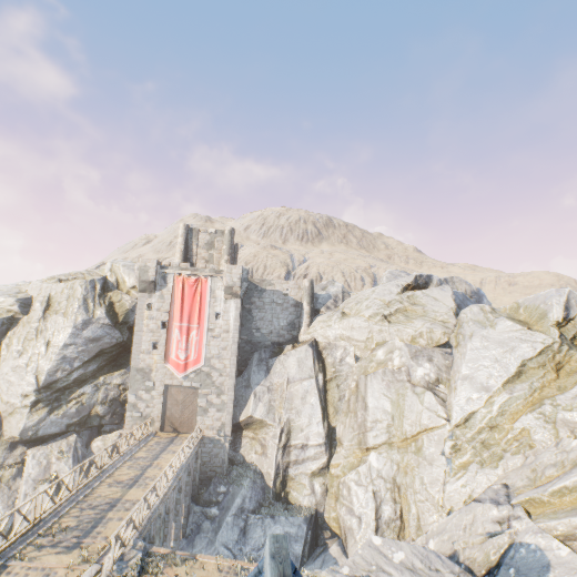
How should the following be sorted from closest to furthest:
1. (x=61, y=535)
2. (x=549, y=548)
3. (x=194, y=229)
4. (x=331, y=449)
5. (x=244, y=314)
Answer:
1. (x=549, y=548)
2. (x=61, y=535)
3. (x=331, y=449)
4. (x=244, y=314)
5. (x=194, y=229)

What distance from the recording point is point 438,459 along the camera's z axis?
19650mm

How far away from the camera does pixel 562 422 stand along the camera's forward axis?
17742mm

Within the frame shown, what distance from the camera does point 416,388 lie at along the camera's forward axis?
2315 cm

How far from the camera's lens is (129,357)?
31.7 m

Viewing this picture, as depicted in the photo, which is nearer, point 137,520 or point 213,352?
point 137,520

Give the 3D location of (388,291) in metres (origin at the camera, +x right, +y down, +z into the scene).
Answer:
(9.27, 0.38, 33.73)

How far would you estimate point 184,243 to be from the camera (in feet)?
120

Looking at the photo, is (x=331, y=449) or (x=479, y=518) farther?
(x=331, y=449)

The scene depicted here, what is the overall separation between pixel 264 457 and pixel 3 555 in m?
18.6

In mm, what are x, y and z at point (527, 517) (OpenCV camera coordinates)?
(8858, 8568, 13212)

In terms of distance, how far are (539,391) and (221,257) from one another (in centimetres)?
2825

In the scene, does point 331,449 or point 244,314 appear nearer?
point 331,449

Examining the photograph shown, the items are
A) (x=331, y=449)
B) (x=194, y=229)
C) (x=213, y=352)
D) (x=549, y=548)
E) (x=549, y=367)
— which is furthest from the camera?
(x=194, y=229)

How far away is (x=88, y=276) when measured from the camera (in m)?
36.6

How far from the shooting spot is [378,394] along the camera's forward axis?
81.3ft

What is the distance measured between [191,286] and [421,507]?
2307cm

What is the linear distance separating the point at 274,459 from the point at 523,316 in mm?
20142

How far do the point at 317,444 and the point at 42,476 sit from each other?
21.8m

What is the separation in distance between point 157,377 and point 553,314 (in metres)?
28.6

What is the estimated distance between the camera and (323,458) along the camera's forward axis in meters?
25.9

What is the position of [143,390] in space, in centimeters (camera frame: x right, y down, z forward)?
(-1246, 876, 2932)

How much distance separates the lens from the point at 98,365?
30.3 meters
